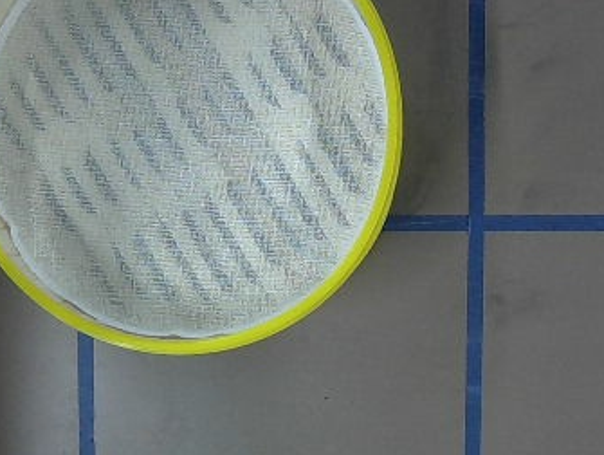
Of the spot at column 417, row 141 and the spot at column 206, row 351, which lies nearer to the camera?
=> The spot at column 206, row 351
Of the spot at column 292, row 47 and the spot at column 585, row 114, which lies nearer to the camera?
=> The spot at column 292, row 47
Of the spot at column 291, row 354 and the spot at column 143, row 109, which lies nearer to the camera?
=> The spot at column 143, row 109
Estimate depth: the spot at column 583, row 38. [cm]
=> 50.2 centimetres
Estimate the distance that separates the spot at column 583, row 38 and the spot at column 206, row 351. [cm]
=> 29.3 centimetres
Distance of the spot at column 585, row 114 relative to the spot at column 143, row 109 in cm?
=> 26.1 centimetres
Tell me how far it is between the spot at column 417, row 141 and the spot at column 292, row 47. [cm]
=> 11.7 centimetres
